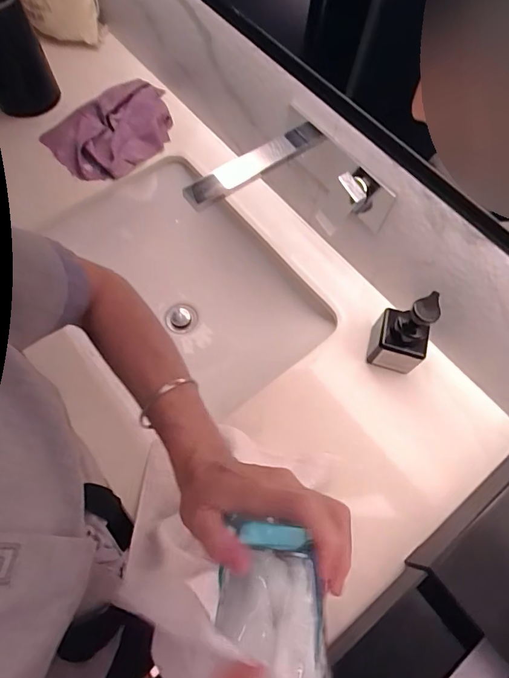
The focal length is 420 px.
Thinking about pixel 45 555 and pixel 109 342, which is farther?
pixel 109 342

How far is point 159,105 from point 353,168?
1.516 feet

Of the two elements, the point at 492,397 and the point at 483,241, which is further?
the point at 492,397

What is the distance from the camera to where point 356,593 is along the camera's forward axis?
506mm

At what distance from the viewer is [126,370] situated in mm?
380

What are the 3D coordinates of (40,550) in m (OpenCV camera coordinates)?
(-0.130, 0.128, 0.252)

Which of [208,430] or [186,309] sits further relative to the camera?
[186,309]

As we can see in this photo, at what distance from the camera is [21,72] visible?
78.4 centimetres

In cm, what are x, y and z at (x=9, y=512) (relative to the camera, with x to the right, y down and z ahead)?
(-14.2, 10.0, 24.1)

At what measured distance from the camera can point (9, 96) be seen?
31.41 inches

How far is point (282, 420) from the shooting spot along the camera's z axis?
606 mm

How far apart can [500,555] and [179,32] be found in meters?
0.934

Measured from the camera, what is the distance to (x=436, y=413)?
0.640 metres

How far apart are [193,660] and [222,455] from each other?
0.132 m

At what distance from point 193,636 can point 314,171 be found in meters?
0.594

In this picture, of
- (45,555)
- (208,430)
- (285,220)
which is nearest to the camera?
(45,555)

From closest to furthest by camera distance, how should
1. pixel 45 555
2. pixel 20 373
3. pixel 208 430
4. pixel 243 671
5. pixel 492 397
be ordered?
pixel 243 671
pixel 45 555
pixel 20 373
pixel 208 430
pixel 492 397

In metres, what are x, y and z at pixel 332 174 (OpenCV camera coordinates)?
(0.114, -0.240, 0.607)

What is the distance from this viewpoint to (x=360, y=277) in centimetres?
71.7

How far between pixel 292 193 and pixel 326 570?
615 mm

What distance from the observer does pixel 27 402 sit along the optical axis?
0.942 ft

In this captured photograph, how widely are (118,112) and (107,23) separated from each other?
267 mm

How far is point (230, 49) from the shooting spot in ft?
2.104
